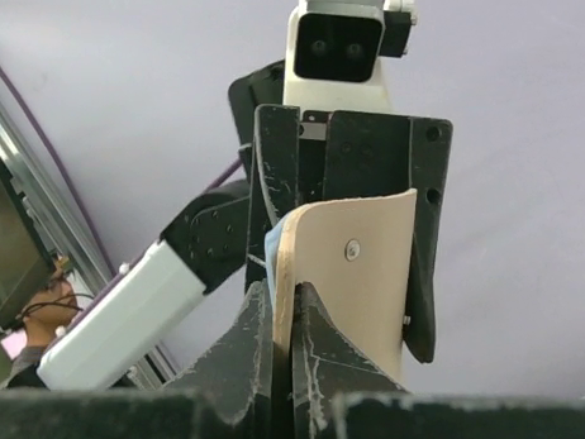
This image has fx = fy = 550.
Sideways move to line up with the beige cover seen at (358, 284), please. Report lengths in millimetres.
Right: 22 millimetres.
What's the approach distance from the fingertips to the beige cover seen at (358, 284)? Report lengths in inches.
0.4 inches.
